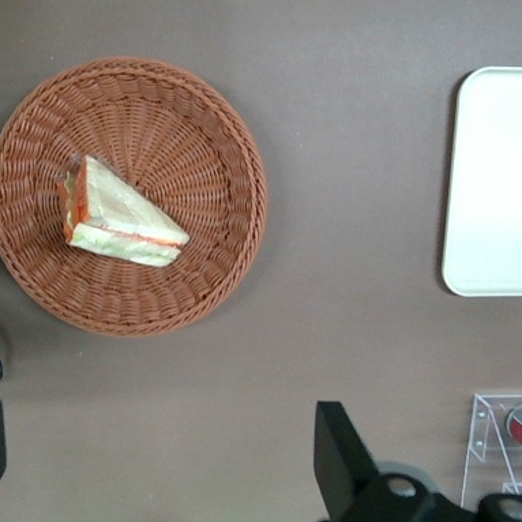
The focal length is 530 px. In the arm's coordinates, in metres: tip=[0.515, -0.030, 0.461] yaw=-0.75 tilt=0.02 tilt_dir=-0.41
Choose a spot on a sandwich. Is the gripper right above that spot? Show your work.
Sandwich: at (111, 221)
Going straight down, the gripper lands at: (183, 223)
Gap right in the image ≈ -0.067 m
Gap up in the image ≈ 0.016 m
Image right, in the arm's axes = (cos(yaw), sin(yaw)) = (cos(-0.75), sin(-0.75)) = (0.732, -0.682)
Image up, in the arm's axes = (-sin(yaw), cos(yaw)) = (0.682, 0.732)
Move = gap right × image right + gap up × image up = -0.067 × (0.732, -0.682) + 0.016 × (0.682, 0.732) = (-0.038, 0.057) m
Target = tip + move = (0.515, -0.030) + (-0.038, 0.057) = (0.477, 0.027) m
Length of the move = √((-0.038)² + 0.057²) = 0.069 m
Lined up (within 0.02 m)? 0.069 ≥ 0.02, so no
